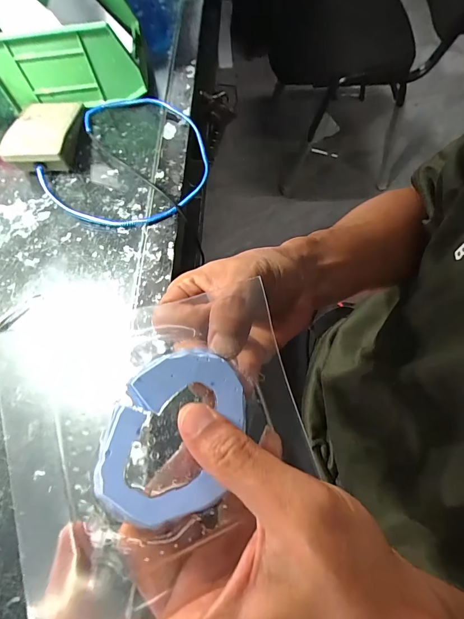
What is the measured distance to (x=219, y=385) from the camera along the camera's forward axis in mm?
160

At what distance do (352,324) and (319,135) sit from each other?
979 mm

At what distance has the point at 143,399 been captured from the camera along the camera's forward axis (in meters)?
0.15

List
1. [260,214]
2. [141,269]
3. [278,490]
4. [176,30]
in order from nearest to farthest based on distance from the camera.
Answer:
1. [278,490]
2. [141,269]
3. [176,30]
4. [260,214]

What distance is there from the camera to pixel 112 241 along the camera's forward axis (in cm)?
34.6

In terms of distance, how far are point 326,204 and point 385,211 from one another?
1047 mm

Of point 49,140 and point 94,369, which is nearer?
point 94,369

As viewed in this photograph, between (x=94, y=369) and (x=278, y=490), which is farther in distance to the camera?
(x=94, y=369)

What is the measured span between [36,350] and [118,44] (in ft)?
1.09

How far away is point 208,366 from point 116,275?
0.688ft

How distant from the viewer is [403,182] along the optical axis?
133.6 cm

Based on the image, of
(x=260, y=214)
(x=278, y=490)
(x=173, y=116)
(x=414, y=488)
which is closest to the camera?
(x=278, y=490)

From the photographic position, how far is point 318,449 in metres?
0.43

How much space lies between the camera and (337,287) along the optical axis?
0.887ft

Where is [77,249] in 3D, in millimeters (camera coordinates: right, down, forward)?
(-161, -63, 345)

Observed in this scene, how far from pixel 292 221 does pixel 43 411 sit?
3.827 ft

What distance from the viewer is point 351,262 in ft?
0.91

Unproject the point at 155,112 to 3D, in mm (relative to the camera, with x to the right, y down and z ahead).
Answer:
(-95, -244, 410)

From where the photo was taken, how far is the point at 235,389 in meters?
0.16

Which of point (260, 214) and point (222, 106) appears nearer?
point (222, 106)

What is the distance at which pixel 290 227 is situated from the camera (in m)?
1.29

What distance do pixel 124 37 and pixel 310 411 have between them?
52.3 centimetres

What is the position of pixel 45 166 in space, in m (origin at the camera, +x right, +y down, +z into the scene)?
(-0.209, -0.160, 0.371)
